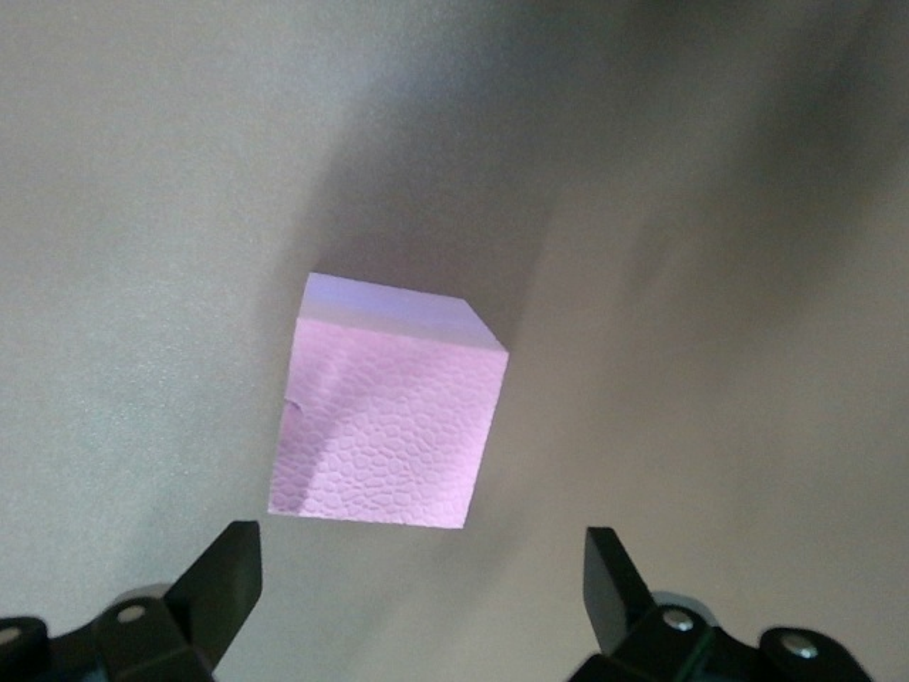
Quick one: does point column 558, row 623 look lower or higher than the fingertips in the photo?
lower
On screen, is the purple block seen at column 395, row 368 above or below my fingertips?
above
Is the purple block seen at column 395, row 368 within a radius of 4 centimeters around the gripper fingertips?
nope
